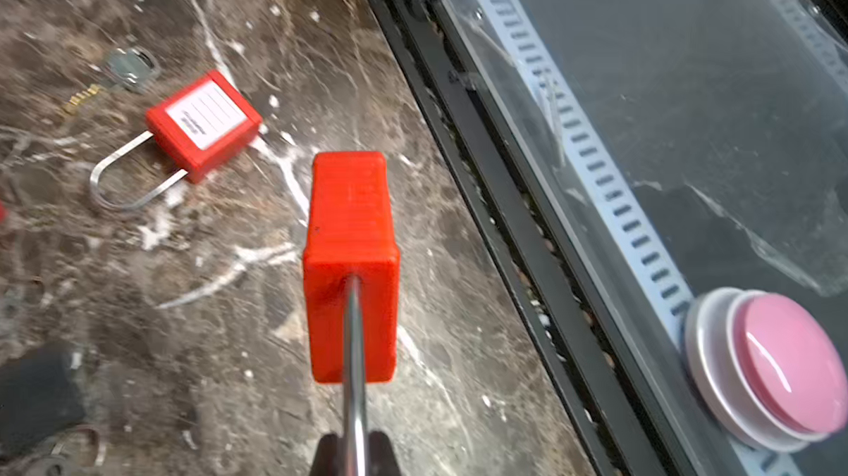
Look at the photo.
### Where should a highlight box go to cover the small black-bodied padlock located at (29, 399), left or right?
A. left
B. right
A

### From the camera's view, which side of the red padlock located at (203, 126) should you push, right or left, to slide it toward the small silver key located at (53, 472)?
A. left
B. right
B

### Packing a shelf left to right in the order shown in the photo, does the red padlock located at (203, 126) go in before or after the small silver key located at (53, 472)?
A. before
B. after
B

